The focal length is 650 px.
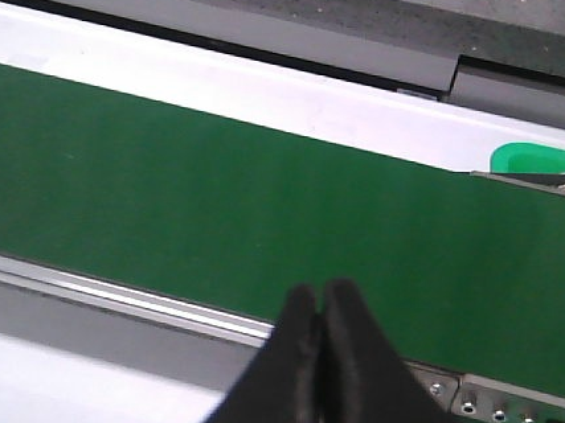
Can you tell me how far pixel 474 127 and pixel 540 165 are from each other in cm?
8.7

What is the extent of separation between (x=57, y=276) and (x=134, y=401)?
0.264 ft

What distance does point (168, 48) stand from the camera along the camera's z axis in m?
0.607

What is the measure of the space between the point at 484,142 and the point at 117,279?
35.4 centimetres

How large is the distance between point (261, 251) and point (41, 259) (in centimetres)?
10.9

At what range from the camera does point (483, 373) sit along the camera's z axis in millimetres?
310

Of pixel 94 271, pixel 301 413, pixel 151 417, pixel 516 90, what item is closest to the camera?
pixel 301 413

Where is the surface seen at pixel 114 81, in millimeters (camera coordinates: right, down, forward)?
(-144, -112, 563)

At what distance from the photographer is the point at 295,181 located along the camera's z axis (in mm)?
394

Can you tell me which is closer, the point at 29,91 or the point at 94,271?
the point at 94,271

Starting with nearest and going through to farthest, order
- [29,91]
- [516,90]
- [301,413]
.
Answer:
[301,413] → [29,91] → [516,90]

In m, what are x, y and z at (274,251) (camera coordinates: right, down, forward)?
(-0.004, 0.021, 0.353)

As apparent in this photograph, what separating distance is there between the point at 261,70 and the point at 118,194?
0.268m

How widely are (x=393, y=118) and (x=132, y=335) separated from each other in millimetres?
298

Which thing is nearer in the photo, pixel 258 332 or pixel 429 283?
pixel 258 332

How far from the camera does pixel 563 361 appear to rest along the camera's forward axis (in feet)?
1.044

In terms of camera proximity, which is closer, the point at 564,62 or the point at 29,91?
the point at 29,91

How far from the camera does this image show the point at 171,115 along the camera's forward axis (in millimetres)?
427

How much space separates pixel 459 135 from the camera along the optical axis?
1.838ft

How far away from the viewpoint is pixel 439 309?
0.335 m

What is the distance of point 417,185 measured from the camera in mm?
400

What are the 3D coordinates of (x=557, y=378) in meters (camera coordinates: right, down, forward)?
(0.130, 0.079, 0.311)

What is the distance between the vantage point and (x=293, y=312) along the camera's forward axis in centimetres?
10.1
